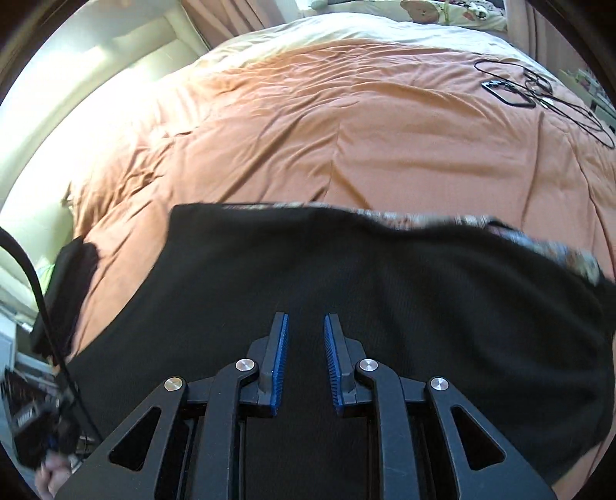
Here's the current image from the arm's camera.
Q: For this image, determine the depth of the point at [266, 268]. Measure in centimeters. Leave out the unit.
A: 17.8
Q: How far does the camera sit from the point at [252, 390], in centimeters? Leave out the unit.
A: 6.9
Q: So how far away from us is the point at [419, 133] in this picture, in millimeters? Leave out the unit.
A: 188
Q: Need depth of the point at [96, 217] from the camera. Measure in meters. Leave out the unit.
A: 0.363
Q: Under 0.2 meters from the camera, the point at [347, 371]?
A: yes
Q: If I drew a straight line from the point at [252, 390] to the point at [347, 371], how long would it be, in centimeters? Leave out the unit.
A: 3.1
